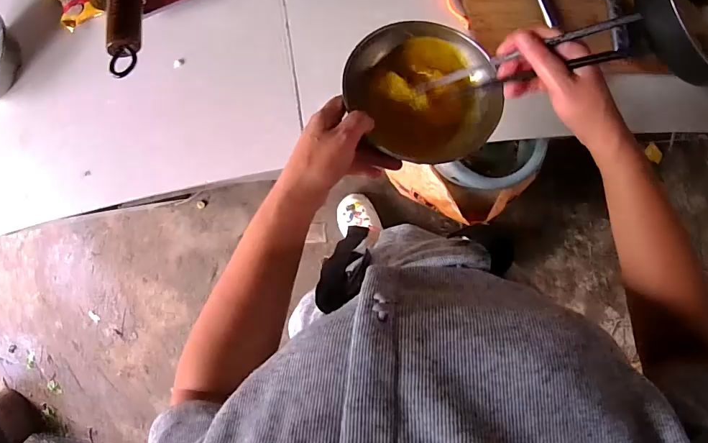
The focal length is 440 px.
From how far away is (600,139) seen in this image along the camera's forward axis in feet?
1.028

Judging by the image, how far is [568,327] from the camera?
23.1 centimetres

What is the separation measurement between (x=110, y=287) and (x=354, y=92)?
4.584ft

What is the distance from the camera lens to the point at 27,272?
1.425 meters

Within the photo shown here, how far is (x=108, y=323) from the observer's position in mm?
1441

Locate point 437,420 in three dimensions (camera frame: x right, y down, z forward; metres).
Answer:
(0.041, 0.094, 0.193)

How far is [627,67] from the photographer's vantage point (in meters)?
0.479

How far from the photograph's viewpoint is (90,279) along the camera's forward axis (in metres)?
1.429

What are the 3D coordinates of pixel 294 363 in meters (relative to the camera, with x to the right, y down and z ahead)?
(-0.034, 0.080, 0.241)

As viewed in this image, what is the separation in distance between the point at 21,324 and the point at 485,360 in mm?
1995

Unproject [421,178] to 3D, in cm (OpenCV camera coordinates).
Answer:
(12.6, -8.1, 81.4)

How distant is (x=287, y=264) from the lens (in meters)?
0.370

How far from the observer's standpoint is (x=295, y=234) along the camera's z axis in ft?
1.213

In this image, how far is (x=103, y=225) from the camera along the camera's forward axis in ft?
4.560

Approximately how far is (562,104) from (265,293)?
286mm
